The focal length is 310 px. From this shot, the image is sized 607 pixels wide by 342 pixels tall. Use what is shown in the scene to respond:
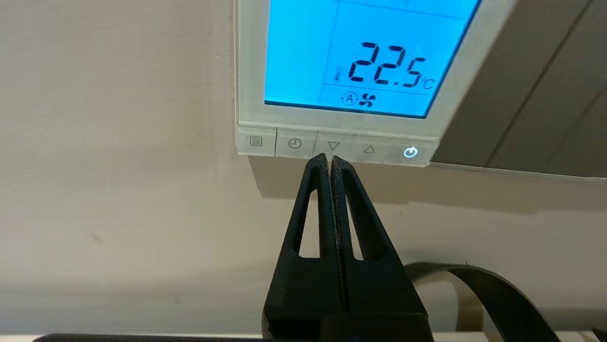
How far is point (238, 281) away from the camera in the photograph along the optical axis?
238mm

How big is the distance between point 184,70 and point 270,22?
0.155 ft

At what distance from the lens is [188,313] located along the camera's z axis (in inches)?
10.62

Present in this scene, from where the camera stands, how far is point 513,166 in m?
0.150

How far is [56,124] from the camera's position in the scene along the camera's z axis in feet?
0.459

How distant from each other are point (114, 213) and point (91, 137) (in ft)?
0.180

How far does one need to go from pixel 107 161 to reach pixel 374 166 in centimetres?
13.8

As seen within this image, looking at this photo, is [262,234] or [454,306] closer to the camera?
[262,234]

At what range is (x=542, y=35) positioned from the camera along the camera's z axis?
11.0 cm

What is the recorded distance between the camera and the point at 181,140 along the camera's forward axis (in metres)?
0.149

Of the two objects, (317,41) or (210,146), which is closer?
(317,41)

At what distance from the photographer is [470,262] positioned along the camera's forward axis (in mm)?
238

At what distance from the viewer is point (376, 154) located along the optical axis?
0.138 m

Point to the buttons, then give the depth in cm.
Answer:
[334, 147], 13.4 cm

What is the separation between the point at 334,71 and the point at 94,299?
26.4 cm

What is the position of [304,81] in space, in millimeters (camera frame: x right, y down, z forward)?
(0, -34, 113)

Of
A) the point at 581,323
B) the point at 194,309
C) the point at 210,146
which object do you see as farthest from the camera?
the point at 581,323

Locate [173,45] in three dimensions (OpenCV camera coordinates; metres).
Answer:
(-0.051, -0.051, 0.119)
